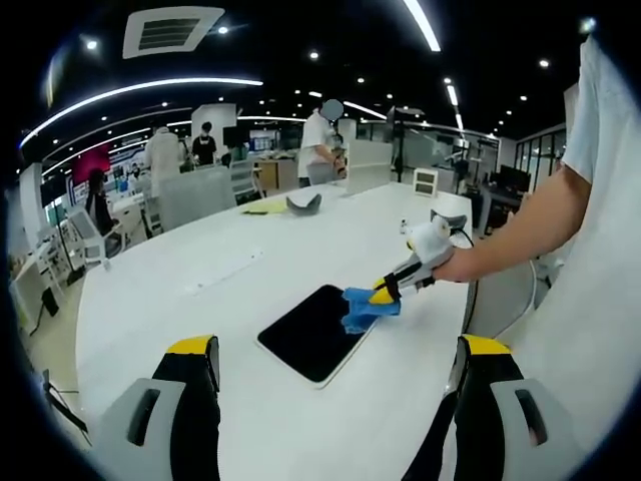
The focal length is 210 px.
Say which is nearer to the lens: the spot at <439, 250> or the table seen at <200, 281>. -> The spot at <439, 250>.
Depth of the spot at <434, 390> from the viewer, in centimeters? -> 26.3 centimeters.
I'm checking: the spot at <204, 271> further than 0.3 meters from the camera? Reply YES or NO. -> YES.
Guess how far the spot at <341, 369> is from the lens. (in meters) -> 0.315 meters.
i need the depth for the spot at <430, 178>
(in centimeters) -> 143.2 centimeters.
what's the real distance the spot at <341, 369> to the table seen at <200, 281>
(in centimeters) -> 44.8 centimeters.
